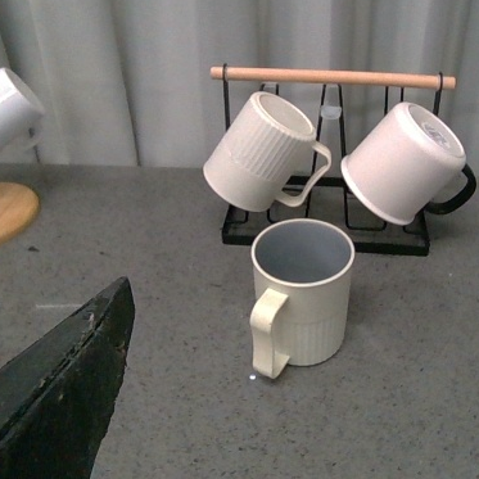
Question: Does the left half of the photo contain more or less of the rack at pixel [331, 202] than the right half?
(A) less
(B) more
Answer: A

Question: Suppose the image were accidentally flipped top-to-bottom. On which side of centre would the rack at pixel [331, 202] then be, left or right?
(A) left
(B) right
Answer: B

